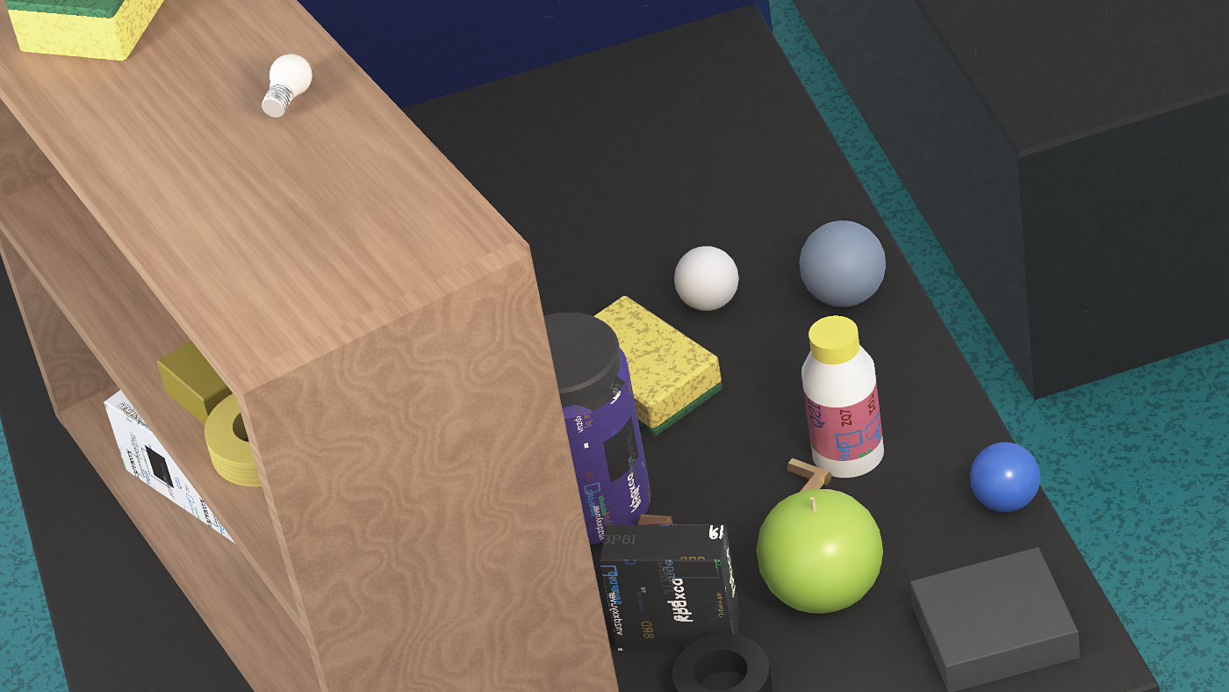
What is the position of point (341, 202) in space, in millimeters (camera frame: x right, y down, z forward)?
(-145, -76, 1796)

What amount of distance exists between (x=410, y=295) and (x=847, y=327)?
1.387ft

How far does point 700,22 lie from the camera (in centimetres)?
249.2

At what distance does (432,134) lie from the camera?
2.437 m

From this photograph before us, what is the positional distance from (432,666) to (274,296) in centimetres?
25.2

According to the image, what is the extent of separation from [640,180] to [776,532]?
428 mm

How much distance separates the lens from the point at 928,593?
2.012m

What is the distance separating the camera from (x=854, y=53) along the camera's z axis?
3476mm

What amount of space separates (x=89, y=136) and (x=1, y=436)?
1.530 m

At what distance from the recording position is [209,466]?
6.319 feet

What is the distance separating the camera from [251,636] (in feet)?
6.810

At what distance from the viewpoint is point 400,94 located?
245.6 cm

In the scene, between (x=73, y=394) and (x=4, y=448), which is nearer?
(x=73, y=394)

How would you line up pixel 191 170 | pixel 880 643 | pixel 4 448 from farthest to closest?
pixel 4 448, pixel 880 643, pixel 191 170

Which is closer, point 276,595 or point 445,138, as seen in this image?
point 276,595

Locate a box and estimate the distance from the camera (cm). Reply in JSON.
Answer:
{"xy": [668, 584], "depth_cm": 199.8}

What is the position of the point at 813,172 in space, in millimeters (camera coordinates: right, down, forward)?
(138, -120, 2349)

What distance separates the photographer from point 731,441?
2.165m
